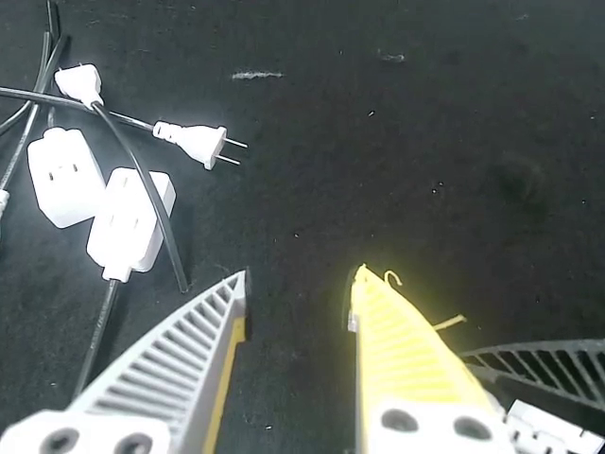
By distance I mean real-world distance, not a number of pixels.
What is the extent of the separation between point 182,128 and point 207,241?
0.220 feet

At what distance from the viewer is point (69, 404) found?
0.599ft

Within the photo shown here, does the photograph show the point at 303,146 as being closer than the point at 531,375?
No

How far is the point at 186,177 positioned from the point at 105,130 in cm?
5.7

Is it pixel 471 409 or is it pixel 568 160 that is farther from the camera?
pixel 568 160

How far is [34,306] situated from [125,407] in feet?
0.501

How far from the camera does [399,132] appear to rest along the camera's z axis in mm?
262

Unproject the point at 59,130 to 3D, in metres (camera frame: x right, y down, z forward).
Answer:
(-0.122, -0.047, 0.226)

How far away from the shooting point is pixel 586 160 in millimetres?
258

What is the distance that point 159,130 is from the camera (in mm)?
238

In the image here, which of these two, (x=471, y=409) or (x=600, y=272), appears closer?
(x=471, y=409)

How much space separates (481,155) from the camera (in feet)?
0.841

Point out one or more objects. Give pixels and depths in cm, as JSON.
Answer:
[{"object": "socket", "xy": [128, 222], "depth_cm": 20.1}]

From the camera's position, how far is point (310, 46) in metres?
0.294

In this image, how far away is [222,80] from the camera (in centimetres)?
27.4

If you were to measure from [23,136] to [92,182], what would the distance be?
2.47 inches

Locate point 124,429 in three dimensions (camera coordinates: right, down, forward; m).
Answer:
(-0.027, 0.033, 0.069)

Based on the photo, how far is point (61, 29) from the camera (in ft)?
0.943
